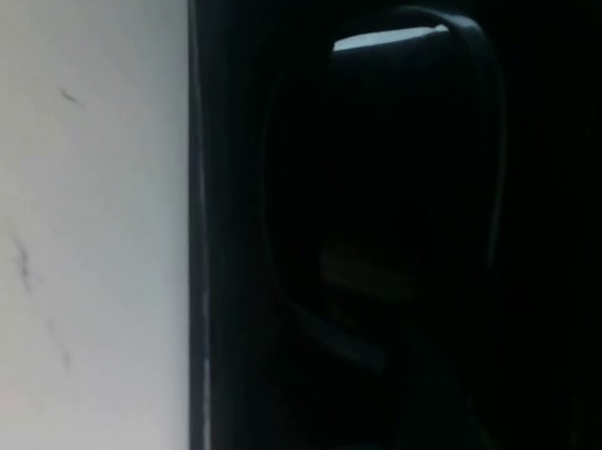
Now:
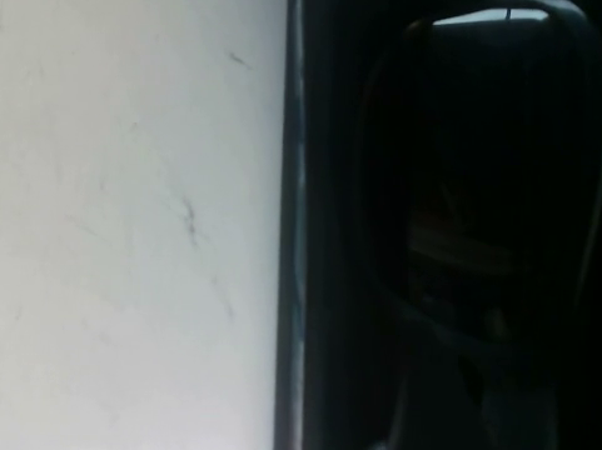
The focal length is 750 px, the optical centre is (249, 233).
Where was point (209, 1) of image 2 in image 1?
[49, 34]
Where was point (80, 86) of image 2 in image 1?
out of view
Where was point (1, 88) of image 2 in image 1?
out of view
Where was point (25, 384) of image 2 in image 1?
out of view
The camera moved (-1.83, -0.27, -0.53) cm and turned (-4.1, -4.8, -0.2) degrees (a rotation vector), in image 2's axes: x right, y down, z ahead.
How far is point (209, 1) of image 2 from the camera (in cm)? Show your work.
In image 1: (49, 34)
Lens distortion: small
Without the rotation = (49, 34) rotated by (4.1, 4.8, 0.2) degrees = (112, -21)
Parallax in x = 112 - 209 = -97 px
Pixels from centre = 112 - 249 = -137 px
Depth = (focal length * move right - pixels from centre * move ahead) / parallax = (750 * (-1.83) - (-137) * (-0.53)) / (-97) = (-1372.5 - 72.61) / (-97) = -1445.11 / (-97) = 14.9 cm
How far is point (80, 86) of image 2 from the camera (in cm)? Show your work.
In image 1: out of view, so can't triangulate
Estimated depth ~ 15.5 cm
